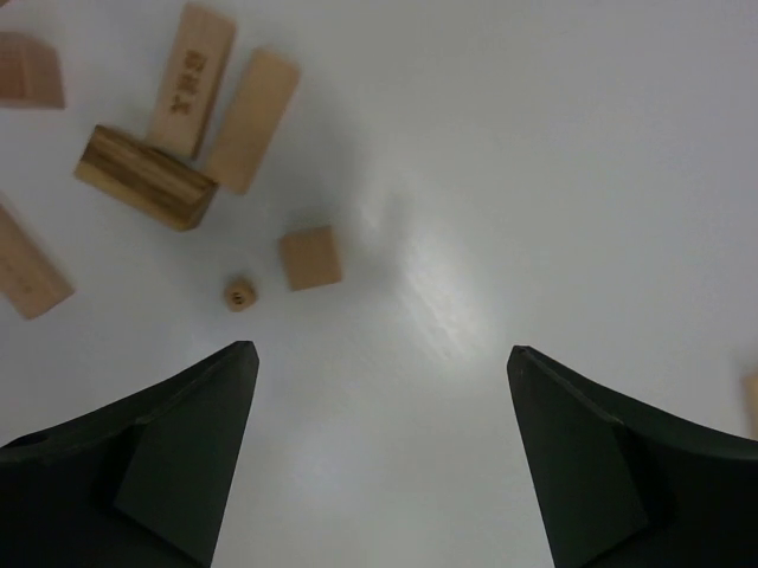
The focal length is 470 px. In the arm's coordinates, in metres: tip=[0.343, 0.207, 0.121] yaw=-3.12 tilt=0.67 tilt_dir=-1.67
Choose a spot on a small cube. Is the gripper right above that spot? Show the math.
Small cube: at (309, 253)
Going straight down, the gripper lands at: (358, 280)
Error right in the picture ≈ -0.028 m
Error up in the picture ≈ 0.021 m
Picture right, in the arm's axes = (cos(yaw), sin(yaw)) = (cos(-3.12), sin(-3.12)) = (-1.000, -0.022)
Picture up, in the arm's axes = (-sin(yaw), cos(yaw)) = (0.022, -1.000)
Move = error right · picture right + error up · picture up = -0.028 · (-1.000, -0.022) + 0.021 · (0.022, -1.000) = (0.028, -0.020) m
Target = tip + move = (0.343, 0.207) + (0.028, -0.020) = (0.371, 0.187) m
Length of the move = √(0.028² + (-0.020)²) = 0.034 m
Lined up (within 0.02 m)? 0.034 ≥ 0.02, so no
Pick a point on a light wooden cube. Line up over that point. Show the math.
Light wooden cube: at (30, 68)
Going straight down, the gripper lands at: (358, 280)
Error right in the picture ≈ -0.160 m
Error up in the picture ≈ 0.112 m
Picture right, in the arm's axes = (cos(yaw), sin(yaw)) = (cos(-3.12), sin(-3.12)) = (-1.000, -0.022)
Picture up, in the arm's axes = (-sin(yaw), cos(yaw)) = (0.022, -1.000)
Move = error right · picture right + error up · picture up = -0.160 · (-1.000, -0.022) + 0.112 · (0.022, -1.000) = (0.162, -0.108) m
Target = tip + move = (0.343, 0.207) + (0.162, -0.108) = (0.505, 0.099) m
Length of the move = √(0.162² + (-0.108)²) = 0.195 m
Already lined up (within 0.02 m)? 0.195 ≥ 0.02, so no
